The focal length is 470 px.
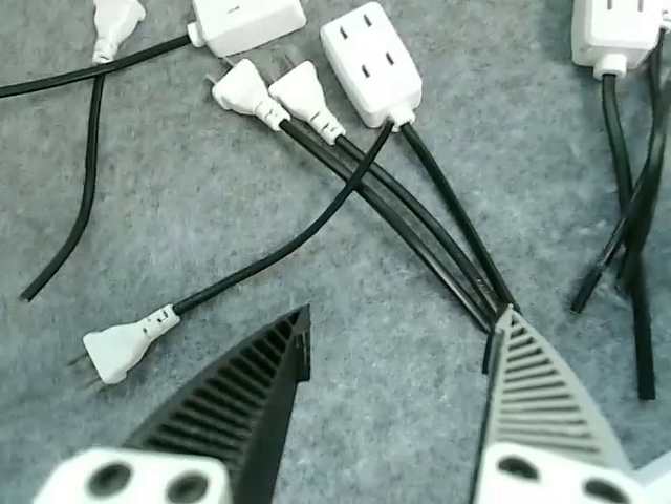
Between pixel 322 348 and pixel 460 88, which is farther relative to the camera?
pixel 460 88

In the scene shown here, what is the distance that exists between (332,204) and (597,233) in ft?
0.366

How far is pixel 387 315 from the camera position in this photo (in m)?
0.201

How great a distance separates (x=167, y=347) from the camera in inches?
8.20

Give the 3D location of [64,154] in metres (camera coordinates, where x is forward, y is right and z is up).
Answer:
(0.238, -0.136, 0.049)

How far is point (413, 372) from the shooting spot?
19.4cm

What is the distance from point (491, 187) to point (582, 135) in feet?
0.152

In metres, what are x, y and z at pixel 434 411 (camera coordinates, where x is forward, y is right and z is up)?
(0.190, 0.040, -0.063)

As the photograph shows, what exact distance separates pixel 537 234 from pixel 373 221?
7.0cm

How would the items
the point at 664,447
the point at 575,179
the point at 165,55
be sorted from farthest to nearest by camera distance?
the point at 165,55 → the point at 575,179 → the point at 664,447

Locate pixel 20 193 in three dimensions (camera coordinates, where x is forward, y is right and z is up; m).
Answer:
(0.235, -0.156, 0.029)

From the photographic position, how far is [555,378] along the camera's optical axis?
9.6 cm

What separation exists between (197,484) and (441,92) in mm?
199

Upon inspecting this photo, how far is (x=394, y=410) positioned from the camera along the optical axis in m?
0.192

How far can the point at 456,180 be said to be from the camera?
0.695 feet

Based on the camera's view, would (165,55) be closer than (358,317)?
No

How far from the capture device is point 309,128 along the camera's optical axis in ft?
0.736

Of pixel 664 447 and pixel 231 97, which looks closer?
pixel 664 447

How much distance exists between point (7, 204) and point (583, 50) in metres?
0.282

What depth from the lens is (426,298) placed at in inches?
7.91

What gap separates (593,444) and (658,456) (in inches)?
5.29

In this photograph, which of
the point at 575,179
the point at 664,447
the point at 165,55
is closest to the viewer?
the point at 664,447

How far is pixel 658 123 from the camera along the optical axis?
20.3cm
